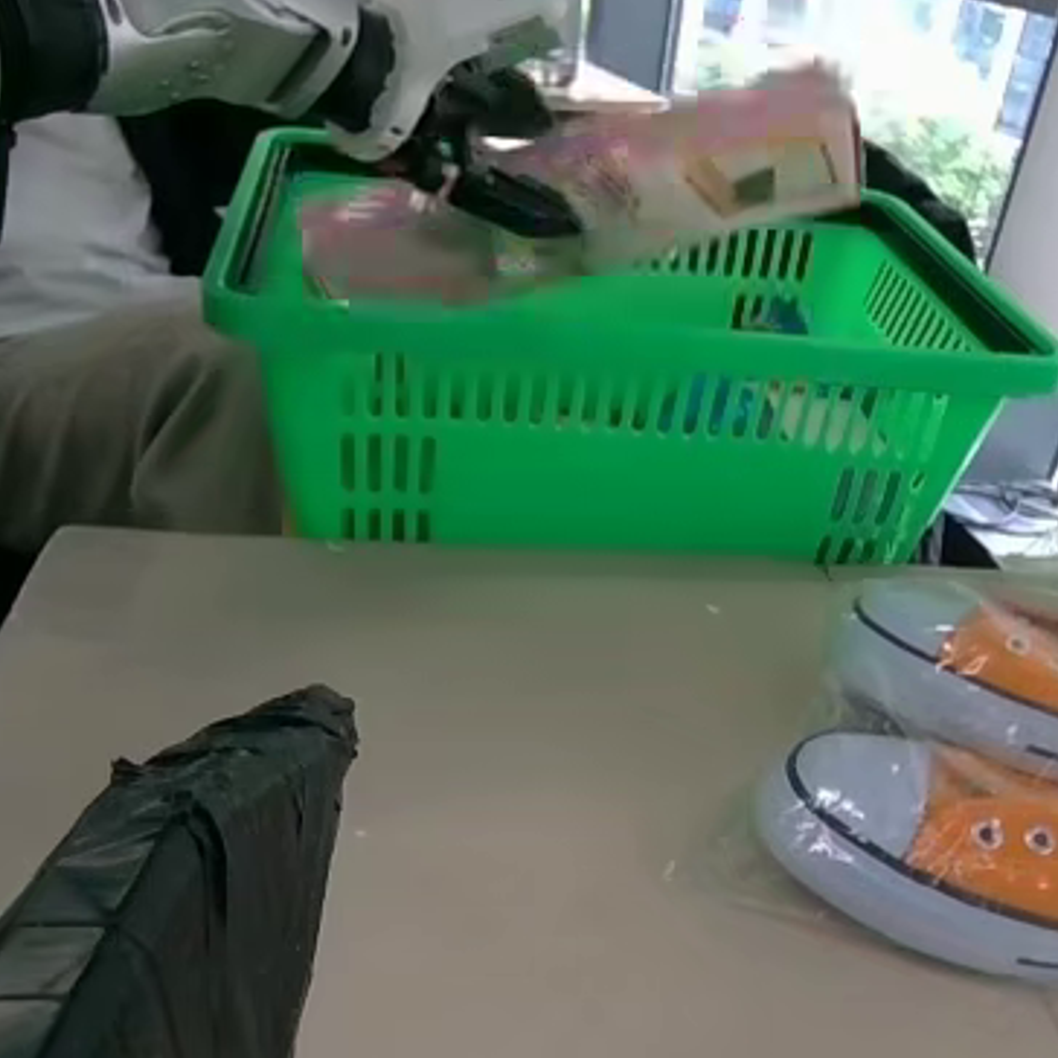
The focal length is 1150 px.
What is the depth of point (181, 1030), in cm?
6.7
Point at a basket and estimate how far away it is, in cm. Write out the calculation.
Position in the image: (469, 431)
Edges: (214, 323), (994, 411)
Apparent span = √((994 - 214)² + (411 - 323)²) = 785 px
Actual span ≈ 34.6 cm
Depth = focal length · actual span / apparent span = 1150 · 34.6 / 785 = 50.7 cm
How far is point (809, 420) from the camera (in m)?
0.532
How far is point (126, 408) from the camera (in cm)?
79.2
